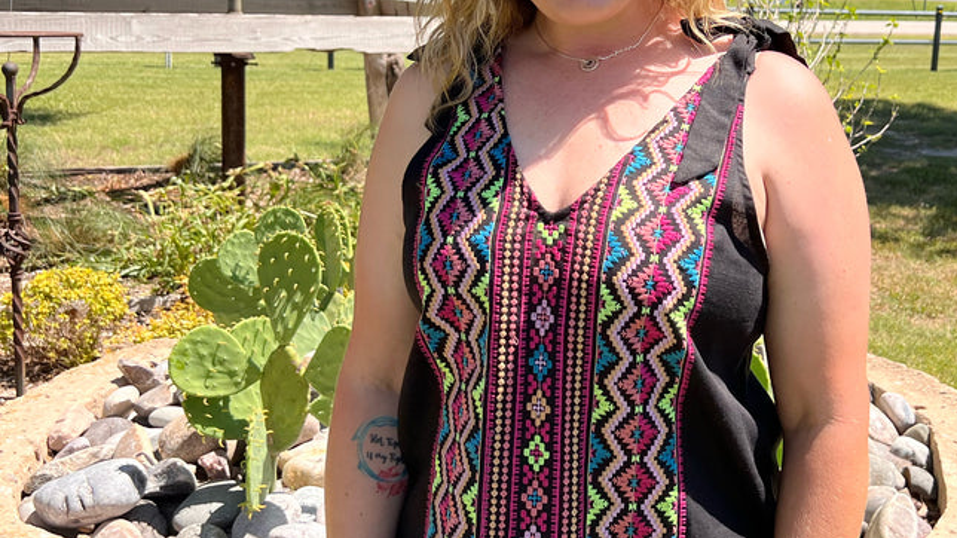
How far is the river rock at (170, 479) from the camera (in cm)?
284.6
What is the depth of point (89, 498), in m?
2.52
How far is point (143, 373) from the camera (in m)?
3.31
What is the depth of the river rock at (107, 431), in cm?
296.0
